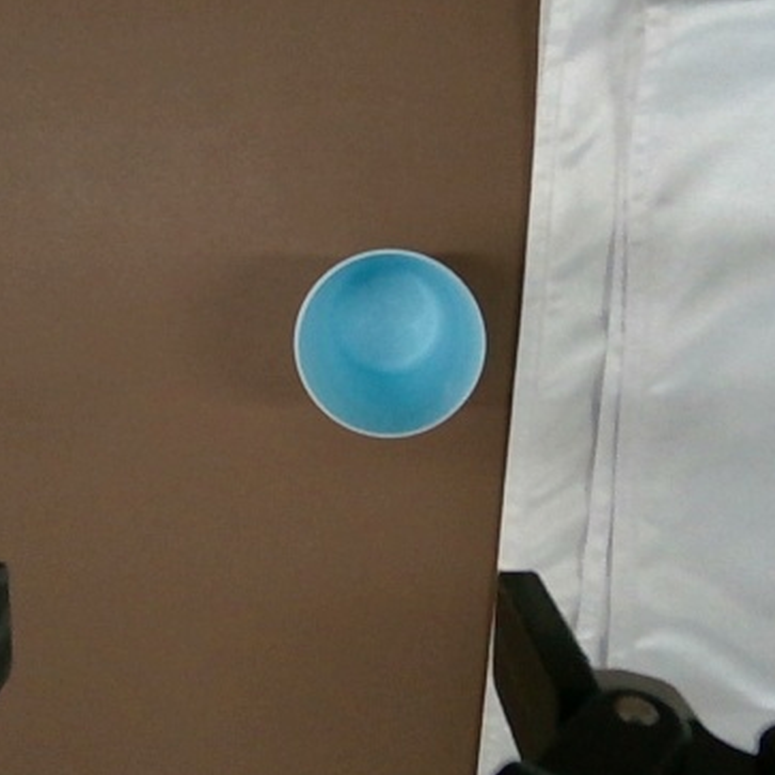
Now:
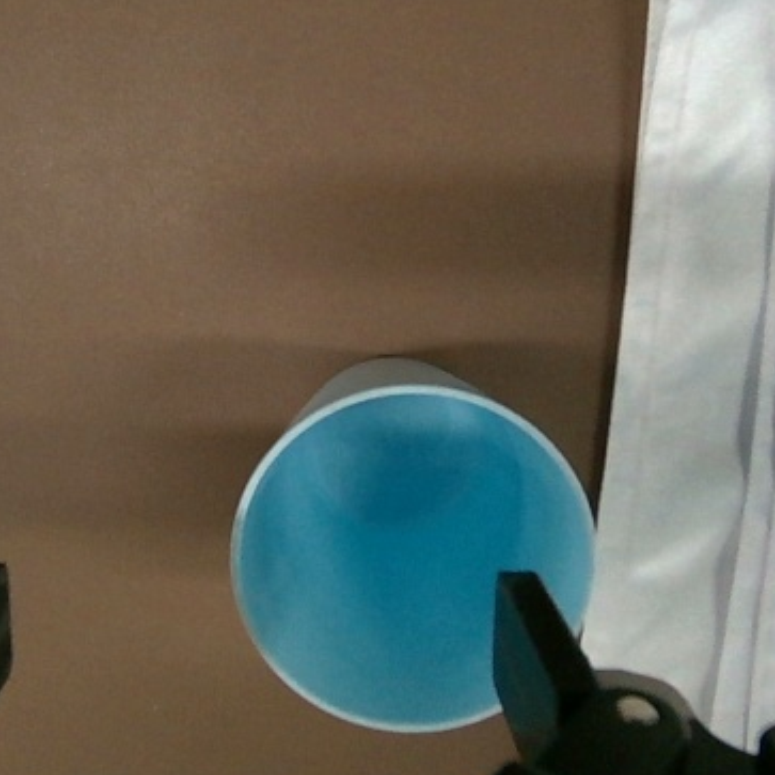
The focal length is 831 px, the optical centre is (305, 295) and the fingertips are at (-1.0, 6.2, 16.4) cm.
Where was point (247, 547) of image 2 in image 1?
[300, 339]
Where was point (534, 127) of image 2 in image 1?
[471, 120]
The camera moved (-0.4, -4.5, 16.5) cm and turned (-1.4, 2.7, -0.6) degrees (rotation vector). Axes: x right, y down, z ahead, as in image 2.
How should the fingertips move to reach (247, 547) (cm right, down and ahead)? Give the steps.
Same point in image 1: (300, 339)
Lens distortion: small
Corrected for the turn = (300, 339) rotated by (1.4, -2.7, 0.6) degrees = (260, 318)
Disparity in y = 318 - 547 = -229 px
Pixels from centre = 318 - 295 = 23 px
Depth = (focal length · move down - pixels from centre · move ahead) / disparity = (831 · (-4.5) - 23 · 16.5) / (-229) = (-3739.5 - 379.5) / (-229) = -4119 / (-229) = 18.0 cm
Right of the camera = (x - centre x) · depth / focal length = (247 - 305) · 18.0 / 831 = -1.3 cm
Down from the camera = (y - centre y) · depth / focal length = (547 - 295) · 18.0 / 831 = 5.5 cm
Offset = (right, down, depth) - fingertips = (-1.3, 5.5, 18.0) - (-1.0, 6.2, 16.4) = (-0.3, -0.7, 1.6) cm
Between the fingers? no
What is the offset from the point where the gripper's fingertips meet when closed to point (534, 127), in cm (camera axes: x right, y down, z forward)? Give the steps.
Same point in image 1: (471, 120)
Lens distortion: small
Corrected for the turn = (471, 120) rotated by (1.4, -2.7, 0.6) degrees = (433, 102)
Disparity in x = 433 - 534 = -101 px
Pixels from centre = 433 - 305 = 128 px
Depth = (focal length · move right - pixels from centre · move ahead) / disparity = (831 · (-0.4) - 128 · 16.5) / (-101) = (-332.4 - 2112) / (-101) = -2444.4 / (-101) = 24.2 cm
Right of the camera = (x - centre x) · depth / focal length = (534 - 305) · 24.2 / 831 = 6.7 cm
Down from the camera = (y - centre y) · depth / focal length = (127 - 295) · 24.2 / 831 = -4.9 cm
Offset = (right, down, depth) - fingertips = (6.7, -4.9, 24.2) - (-1.0, 6.2, 16.4) = (7.7, -11.1, 7.8) cm
Between the fingers? no
